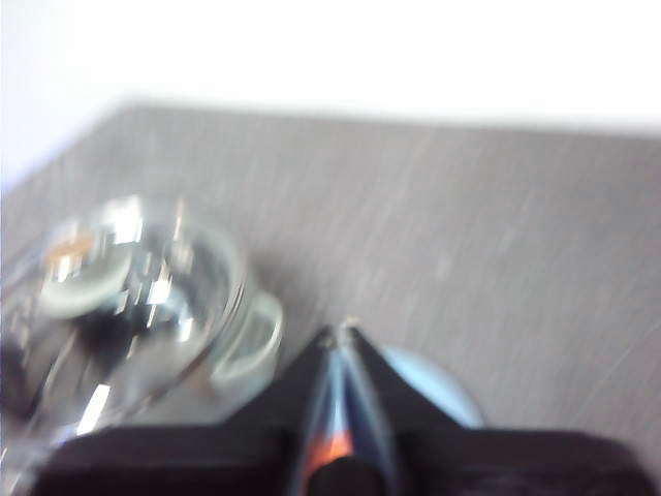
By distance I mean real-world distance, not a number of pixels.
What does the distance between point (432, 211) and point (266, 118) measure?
1.337 ft

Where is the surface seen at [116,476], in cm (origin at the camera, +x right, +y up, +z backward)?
(-2.5, -2.6, -5.2)

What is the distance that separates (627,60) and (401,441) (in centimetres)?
73.9

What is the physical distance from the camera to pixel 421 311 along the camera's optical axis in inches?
19.81

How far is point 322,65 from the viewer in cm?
81.6

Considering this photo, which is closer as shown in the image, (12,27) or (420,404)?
(420,404)

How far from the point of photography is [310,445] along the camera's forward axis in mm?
83

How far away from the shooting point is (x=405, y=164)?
0.704m

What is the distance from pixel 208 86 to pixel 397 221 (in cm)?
55.5

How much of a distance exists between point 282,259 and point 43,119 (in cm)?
75.1

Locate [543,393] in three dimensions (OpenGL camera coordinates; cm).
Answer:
(18.3, -13.1, -41.8)

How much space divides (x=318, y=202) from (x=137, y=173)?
0.345 metres

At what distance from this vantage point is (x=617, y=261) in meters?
0.514

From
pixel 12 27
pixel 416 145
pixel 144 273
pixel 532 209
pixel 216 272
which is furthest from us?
pixel 12 27

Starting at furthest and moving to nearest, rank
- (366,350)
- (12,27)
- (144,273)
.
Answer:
1. (12,27)
2. (144,273)
3. (366,350)

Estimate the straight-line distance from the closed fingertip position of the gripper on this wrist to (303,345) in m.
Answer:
0.371

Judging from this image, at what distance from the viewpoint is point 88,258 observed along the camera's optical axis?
1.138ft

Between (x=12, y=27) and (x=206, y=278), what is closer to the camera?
(x=206, y=278)

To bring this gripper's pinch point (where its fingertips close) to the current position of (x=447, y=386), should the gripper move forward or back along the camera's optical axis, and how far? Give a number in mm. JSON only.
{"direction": "forward", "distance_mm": 275}

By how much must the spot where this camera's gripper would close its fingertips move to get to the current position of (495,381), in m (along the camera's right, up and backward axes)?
(0.145, -0.100, -0.300)

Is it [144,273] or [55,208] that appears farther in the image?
[55,208]

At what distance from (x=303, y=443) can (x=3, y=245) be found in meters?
0.803

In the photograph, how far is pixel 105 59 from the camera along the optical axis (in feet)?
3.249

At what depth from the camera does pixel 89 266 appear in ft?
1.142

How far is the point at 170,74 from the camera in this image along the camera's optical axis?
0.958 metres

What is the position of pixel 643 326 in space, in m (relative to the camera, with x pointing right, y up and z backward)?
(0.295, -0.077, -0.452)

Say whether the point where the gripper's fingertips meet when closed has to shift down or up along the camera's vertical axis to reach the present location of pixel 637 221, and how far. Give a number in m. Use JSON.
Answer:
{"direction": "up", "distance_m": 0.055}
